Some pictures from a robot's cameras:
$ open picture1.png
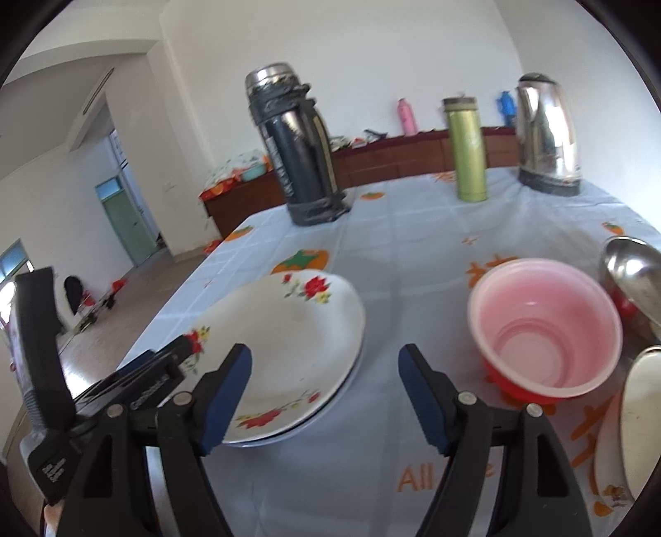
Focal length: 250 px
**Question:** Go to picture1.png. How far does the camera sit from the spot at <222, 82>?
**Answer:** About 1.95 m

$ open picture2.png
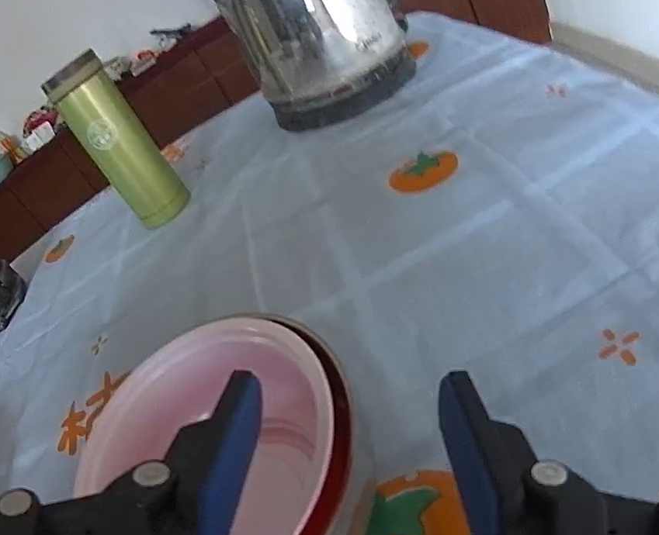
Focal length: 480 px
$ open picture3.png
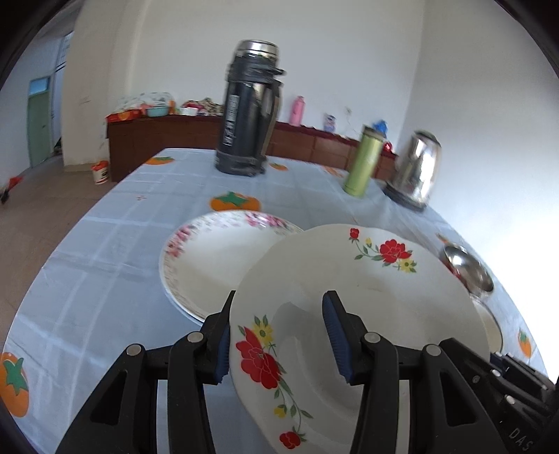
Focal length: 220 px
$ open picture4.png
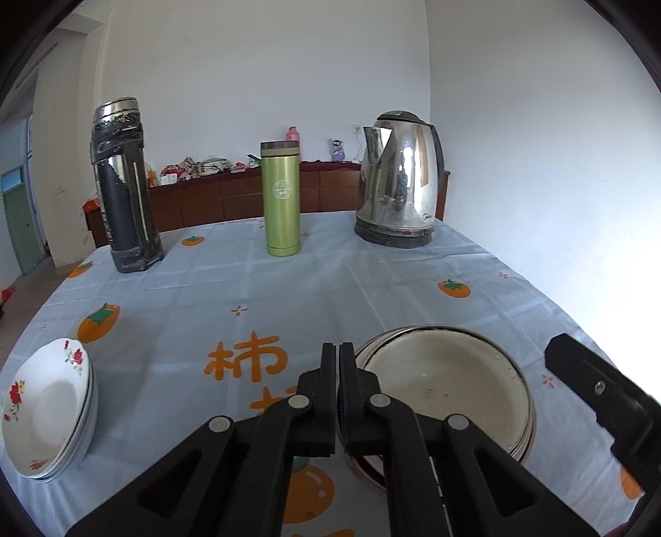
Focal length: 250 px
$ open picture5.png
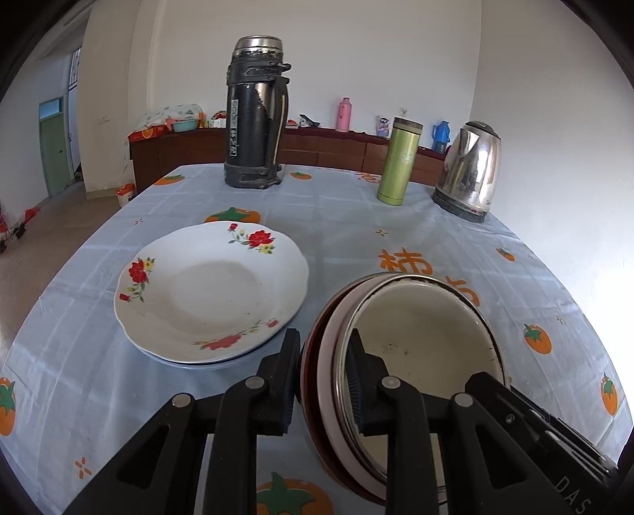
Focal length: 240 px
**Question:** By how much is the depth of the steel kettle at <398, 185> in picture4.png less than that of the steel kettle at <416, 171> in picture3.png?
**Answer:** 0.11 m

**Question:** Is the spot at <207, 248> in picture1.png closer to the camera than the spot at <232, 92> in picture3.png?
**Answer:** No

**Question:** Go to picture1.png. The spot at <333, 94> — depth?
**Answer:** About 1.89 m

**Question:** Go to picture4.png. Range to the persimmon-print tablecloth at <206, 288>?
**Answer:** About 0.32 m

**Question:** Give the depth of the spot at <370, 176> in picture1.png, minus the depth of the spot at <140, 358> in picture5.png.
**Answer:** 1.81 m

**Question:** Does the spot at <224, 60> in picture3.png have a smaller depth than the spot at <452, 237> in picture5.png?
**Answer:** No

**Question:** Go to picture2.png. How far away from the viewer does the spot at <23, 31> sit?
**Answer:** About 1.90 m

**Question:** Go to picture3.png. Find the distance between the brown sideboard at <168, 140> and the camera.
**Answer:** About 1.85 m

